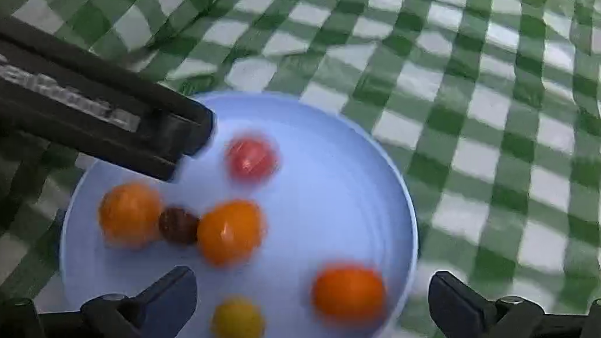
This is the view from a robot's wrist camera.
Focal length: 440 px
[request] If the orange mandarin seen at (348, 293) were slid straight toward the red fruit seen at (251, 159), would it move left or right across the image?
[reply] left
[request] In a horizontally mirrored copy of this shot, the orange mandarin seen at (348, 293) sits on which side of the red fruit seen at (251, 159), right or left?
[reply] left
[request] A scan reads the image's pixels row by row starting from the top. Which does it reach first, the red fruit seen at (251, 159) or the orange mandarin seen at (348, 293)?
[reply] the red fruit
